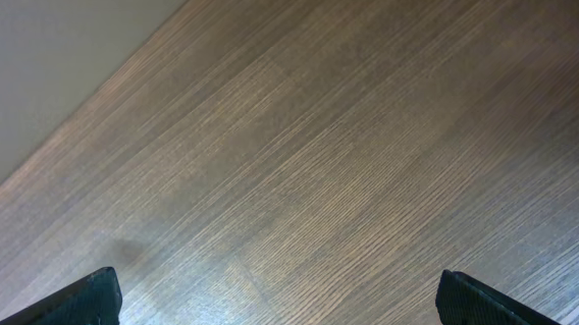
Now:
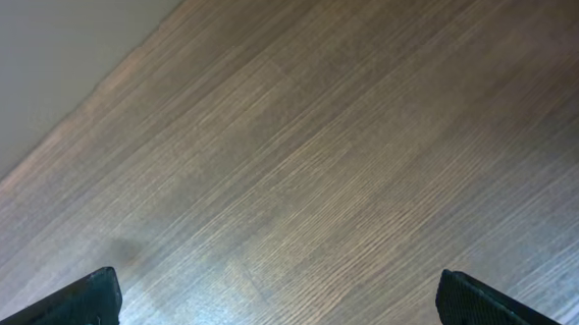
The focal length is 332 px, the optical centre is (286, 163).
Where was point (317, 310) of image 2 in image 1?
[318, 311]
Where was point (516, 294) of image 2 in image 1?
[517, 296]
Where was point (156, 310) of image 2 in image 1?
[157, 311]
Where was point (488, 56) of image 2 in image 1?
[489, 58]
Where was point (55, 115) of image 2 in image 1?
[57, 116]
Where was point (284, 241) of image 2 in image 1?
[286, 243]
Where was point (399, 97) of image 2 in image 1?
[400, 98]
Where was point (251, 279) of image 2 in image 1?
[252, 280]
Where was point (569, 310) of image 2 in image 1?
[570, 311]
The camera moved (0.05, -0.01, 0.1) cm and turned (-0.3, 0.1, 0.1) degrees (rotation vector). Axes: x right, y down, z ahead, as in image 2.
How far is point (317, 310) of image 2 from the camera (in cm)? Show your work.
Same point in image 1: (318, 311)
Lens distortion: small
With the camera's turn undone = (318, 311) rotated by (0.3, -0.1, -0.1) degrees = (318, 309)
Parallax in x = 318 - 317 = 1 px, too small to triangulate
Depth ≈ 31.0 cm
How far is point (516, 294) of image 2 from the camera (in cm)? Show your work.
Same point in image 1: (517, 296)
Lens distortion: small
With the camera's turn undone = (517, 296) rotated by (0.3, -0.1, -0.1) degrees = (516, 293)
Parallax in y = 293 - 294 = -1 px, too small to triangulate
Depth ≈ 27.6 cm
